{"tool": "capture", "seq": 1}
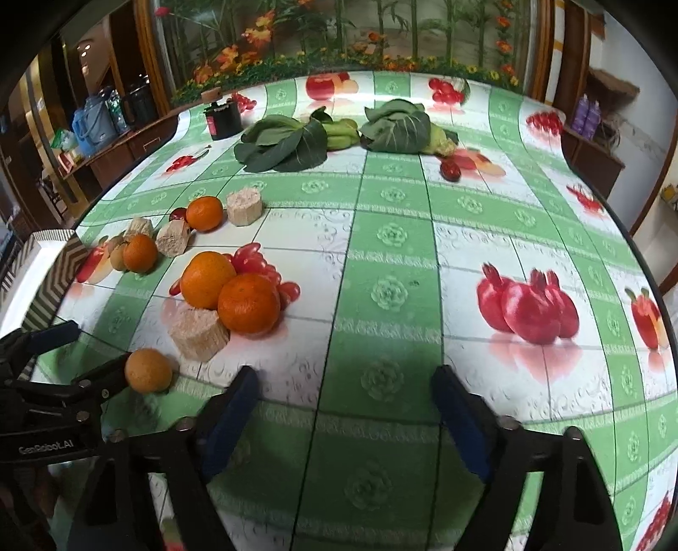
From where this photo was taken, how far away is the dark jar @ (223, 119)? 30 cm
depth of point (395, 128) 23 cm
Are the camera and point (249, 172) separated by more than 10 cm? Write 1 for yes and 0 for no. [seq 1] 1
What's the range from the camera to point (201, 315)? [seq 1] 13 cm
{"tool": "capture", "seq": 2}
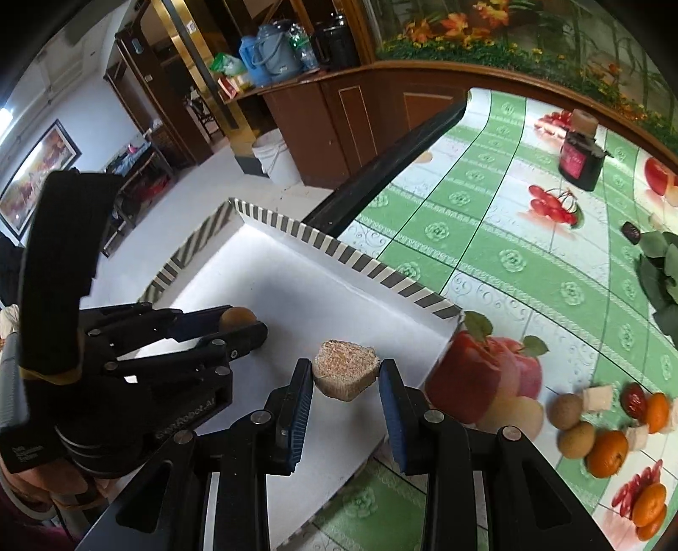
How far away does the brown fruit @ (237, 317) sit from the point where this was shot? 17 cm
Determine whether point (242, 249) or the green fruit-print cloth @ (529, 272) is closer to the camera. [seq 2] The green fruit-print cloth @ (529, 272)
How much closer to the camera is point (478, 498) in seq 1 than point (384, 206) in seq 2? 15 cm
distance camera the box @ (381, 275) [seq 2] 16 cm
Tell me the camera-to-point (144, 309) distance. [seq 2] 14 cm
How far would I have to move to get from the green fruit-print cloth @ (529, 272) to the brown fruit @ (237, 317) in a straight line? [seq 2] 22 cm
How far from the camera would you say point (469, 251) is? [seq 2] 19 cm
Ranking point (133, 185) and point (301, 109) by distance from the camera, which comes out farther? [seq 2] Point (133, 185)
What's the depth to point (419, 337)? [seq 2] 16 cm
